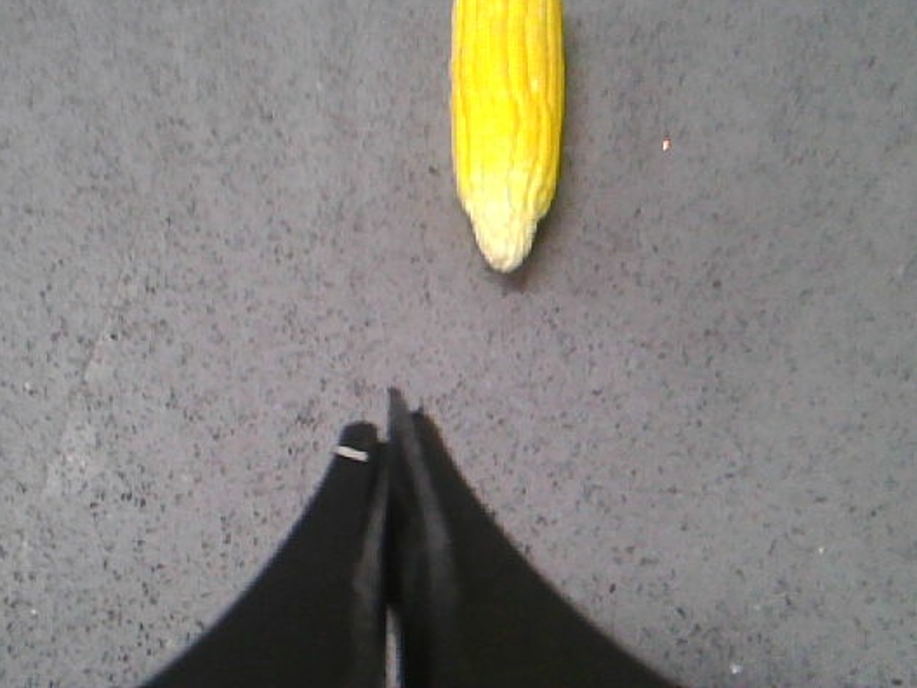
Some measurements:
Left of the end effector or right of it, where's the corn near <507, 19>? For alignment with the corn near <507, 19>, the direction of travel is right.
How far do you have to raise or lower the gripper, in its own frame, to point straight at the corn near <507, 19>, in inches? The TCP, moving up or down in gripper coordinates to center on the corn near <507, 19>, needs to go 1.3 in up.
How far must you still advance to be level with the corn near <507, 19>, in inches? Counting only the direction the gripper points, the corn near <507, 19> is ahead of the jaw tips by 11.6 in.
